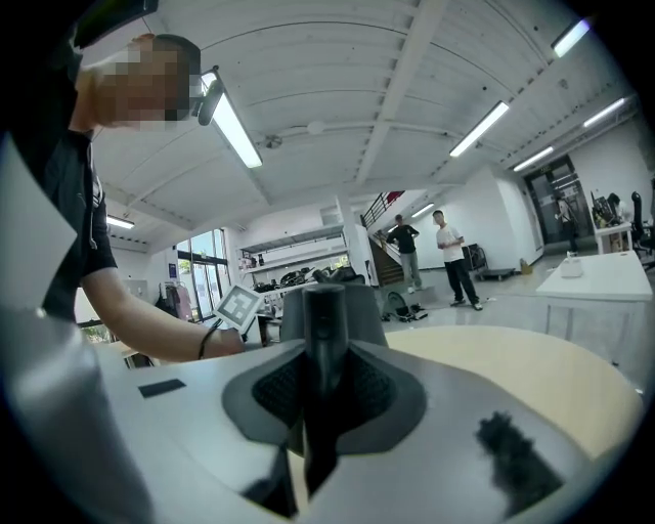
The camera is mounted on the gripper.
is the point at (249, 251) further away than 3.9 ft from cam
Yes.
Hey, which is nearer the camera, the point at (440, 178) or the point at (304, 161)? Answer in a sentence.
The point at (304, 161) sits closer.
Estimate depth: the point at (269, 231). Measure in feet. No need to be exact. Tell me briefly.
Approximately 26 ft.
Distance of the point at (220, 160) from the lens in feet? No need to be exact. Answer in a sentence.
The camera is 5 ft from the point at (220, 160).
Q: distance between the point at (342, 199) and the point at (220, 160) in feet? No need to be exact. Answer in a sentence.
It comes to 7 ft.
Next, the distance between the point at (269, 231) and the point at (469, 231). Measure in feet. No need to be exact. Tell me briefly.
Somewhere around 28 ft.
What is the distance between the camera and the point at (342, 199) in feet? No need to be exact. Answer in a sentence.
It's 10 ft away.
